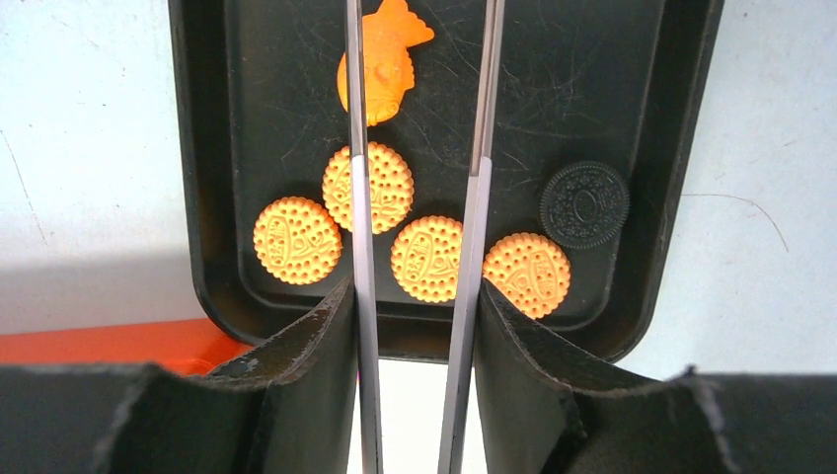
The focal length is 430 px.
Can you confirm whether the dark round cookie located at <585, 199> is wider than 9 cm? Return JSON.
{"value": false}
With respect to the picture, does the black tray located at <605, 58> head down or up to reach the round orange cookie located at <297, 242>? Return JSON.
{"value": "down"}
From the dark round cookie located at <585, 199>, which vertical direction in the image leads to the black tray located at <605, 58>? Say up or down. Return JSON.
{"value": "up"}
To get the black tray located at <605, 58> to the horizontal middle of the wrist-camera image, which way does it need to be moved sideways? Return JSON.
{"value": "left"}
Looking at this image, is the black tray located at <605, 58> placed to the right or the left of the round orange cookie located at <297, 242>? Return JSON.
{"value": "right"}
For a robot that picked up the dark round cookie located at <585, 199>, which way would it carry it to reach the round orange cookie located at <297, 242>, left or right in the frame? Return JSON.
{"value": "left"}
